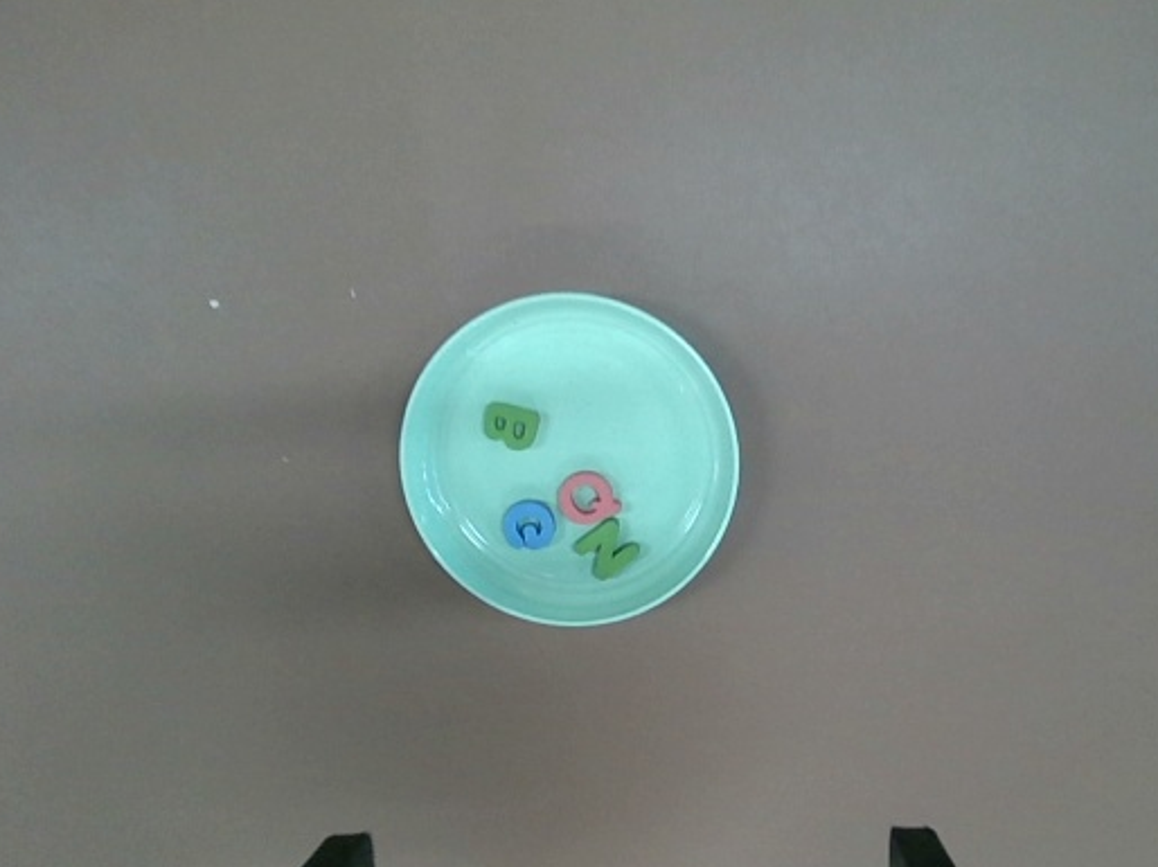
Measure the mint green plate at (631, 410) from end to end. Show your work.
Real size ≈ 19.7 cm
Edge pixels: (402, 459), (737, 459)
Size in the image = 737 - 402 = 335 px
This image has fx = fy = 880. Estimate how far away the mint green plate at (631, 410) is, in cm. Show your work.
Depth = focal length · real size / size in the image = 880 · 19.7 / 335 = 51.7 cm
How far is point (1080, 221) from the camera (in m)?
0.50
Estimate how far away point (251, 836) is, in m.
0.60
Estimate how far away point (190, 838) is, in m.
0.60
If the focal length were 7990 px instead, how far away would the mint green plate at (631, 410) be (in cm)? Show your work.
Depth = focal length · real size / size in the image = 7990 · 19.7 / 335 = 469.9 cm
